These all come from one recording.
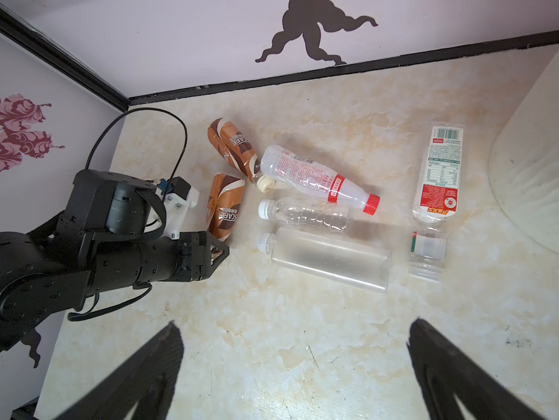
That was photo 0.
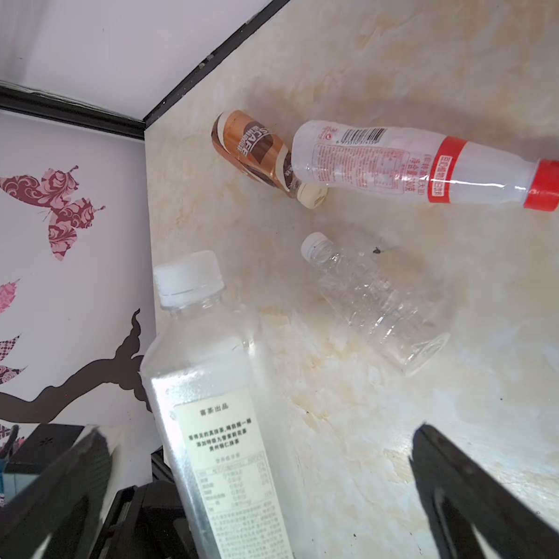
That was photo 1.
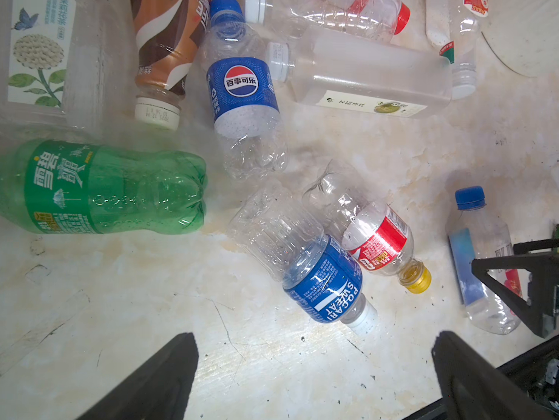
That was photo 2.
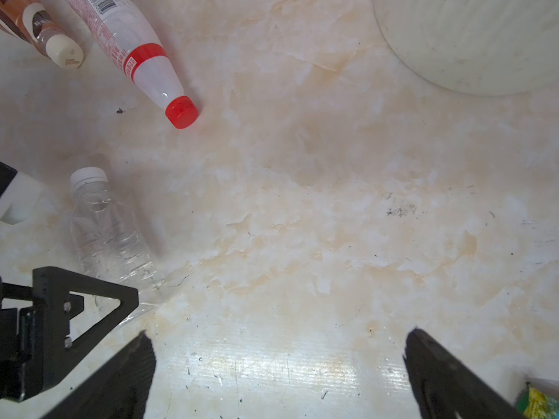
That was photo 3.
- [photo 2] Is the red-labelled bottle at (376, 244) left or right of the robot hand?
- right
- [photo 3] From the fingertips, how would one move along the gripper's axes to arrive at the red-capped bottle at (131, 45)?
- 143mm to the left, 97mm up and 235mm forward
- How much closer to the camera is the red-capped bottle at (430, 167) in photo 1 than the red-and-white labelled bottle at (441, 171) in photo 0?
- 83mm
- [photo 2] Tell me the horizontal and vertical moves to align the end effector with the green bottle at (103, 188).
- 137mm to the left and 21mm up
